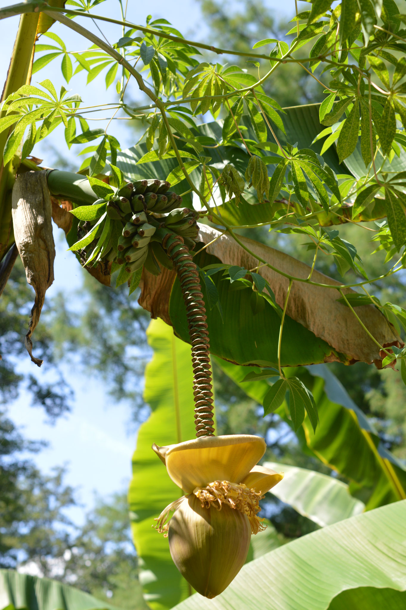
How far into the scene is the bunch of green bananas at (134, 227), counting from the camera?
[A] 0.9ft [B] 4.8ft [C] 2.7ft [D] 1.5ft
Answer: B
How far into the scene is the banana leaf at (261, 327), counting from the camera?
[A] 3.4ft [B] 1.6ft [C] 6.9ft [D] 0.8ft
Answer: C
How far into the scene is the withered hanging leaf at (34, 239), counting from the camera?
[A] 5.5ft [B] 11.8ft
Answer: A
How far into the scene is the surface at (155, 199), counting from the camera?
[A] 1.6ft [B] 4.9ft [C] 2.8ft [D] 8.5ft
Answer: B
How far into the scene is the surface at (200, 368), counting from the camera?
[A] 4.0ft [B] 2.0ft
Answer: A
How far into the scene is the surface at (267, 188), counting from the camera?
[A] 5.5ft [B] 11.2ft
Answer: A
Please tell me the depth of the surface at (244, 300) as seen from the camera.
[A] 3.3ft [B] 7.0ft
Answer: B
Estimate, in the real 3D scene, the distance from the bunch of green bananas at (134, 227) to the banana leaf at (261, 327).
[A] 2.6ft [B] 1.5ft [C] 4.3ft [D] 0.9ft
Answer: A
